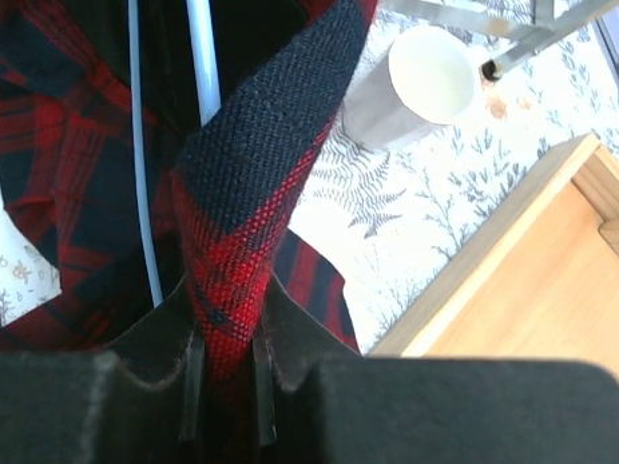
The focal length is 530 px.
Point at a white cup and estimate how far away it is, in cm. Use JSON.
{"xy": [421, 88], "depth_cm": 41.0}
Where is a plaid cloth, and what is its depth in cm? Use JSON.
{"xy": [226, 189], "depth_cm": 8.2}
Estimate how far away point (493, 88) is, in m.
0.568
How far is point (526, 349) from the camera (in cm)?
50.5
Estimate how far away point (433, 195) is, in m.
0.521
